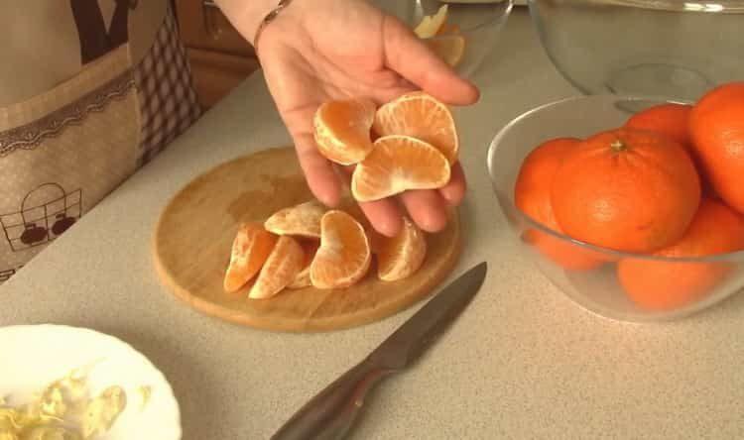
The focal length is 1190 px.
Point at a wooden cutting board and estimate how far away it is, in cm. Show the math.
Location: (258, 198)
Opposite edges: (160, 219), (428, 293)
Size in pixels = √((428 - 160)² + (293 - 219)²) = 278 px
Actual size ≈ 15.9 cm
Depth = focal length × actual size / size in pixels = 1190 × 15.9 / 278 = 68.1 cm
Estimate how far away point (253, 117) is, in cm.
83.6
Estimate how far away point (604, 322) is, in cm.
64.1
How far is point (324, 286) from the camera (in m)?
0.650
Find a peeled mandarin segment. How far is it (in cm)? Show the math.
Location: (399, 168)
Opposite edges: (351, 179), (446, 159)
Size in pixels = √((446 - 351)² + (179 - 159)²) = 97 px
Actual size ≈ 5.3 cm
Depth = focal length × actual size / size in pixels = 1190 × 5.3 / 97 = 65.0 cm
